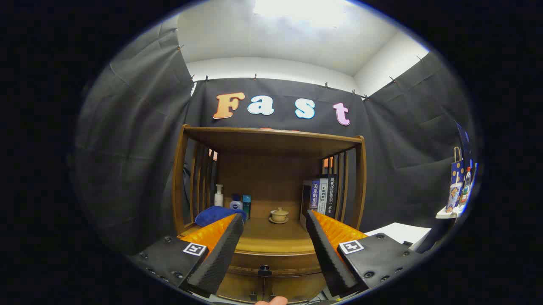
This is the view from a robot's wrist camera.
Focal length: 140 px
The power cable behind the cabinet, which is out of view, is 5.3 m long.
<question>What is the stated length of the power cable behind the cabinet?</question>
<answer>5.3 m</answer>
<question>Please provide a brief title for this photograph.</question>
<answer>Robot gripper facing a wooden cabinet</answer>
<question>In this picture, how far from the camera is the white pump bottle @ (219,195)?</question>
<answer>Around 66.9 centimetres</answer>
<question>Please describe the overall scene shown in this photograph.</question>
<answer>A fisheye view shows a two-jawed gripper pointing towards an open wooden cabinet that holds several household items and books. Dark fabric covers the surrounding walls, and colourful letters hang above the cabinet.</answer>
<question>Less than 35 centimetres from the camera: is that where the wooden cabinet @ (271,144) is? (yes/no)</question>
<answer>No</answer>
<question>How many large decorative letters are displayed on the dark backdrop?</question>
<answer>There are four large decorative letters.</answer>
<question>I want the one farther from the camera, the lidded tea bowl @ (279,215) or the blue cloth @ (214,214).</question>
<answer>The lidded tea bowl</answer>
